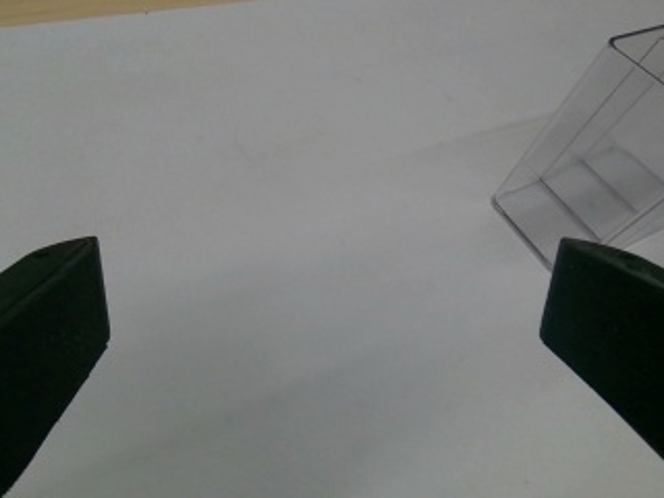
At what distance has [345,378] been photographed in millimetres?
201

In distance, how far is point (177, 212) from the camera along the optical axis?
0.760 feet

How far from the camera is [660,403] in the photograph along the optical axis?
0.253 ft

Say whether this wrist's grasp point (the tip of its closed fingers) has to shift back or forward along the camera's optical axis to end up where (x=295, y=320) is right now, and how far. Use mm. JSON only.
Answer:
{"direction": "forward", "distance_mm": 100}

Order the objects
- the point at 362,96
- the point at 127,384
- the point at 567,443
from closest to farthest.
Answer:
1. the point at 127,384
2. the point at 567,443
3. the point at 362,96

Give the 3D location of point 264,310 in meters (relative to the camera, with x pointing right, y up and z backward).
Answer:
(-0.032, -0.029, -0.211)

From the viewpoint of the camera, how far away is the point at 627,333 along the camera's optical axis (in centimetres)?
8.2

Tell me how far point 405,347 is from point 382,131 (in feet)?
0.47

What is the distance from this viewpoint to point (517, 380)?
8.54 inches

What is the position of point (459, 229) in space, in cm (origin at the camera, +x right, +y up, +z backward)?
(7.1, 1.1, -26.0)

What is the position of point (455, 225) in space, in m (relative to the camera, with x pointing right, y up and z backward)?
(0.069, 0.014, -0.262)

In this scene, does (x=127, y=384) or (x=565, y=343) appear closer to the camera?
(x=565, y=343)

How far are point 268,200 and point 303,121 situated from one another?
0.07 m

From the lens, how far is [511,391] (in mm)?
213

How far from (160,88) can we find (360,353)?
20.7 cm

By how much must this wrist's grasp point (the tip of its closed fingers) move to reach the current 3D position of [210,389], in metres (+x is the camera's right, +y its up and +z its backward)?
(-0.052, -0.057, -0.075)

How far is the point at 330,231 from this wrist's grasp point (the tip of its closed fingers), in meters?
0.13

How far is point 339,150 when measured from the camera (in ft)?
0.91

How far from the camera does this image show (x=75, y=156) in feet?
0.78

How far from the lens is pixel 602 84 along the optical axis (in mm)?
197

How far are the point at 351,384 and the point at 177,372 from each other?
76 mm

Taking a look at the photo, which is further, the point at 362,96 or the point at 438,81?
the point at 438,81

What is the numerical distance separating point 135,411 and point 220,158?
0.14 m

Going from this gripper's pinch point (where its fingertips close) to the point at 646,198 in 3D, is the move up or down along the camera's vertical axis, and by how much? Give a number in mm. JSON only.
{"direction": "up", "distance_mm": 24}

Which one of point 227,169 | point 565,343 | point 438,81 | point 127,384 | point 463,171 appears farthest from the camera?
point 438,81

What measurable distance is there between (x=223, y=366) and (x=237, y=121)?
0.15 meters

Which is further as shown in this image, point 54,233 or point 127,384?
point 54,233
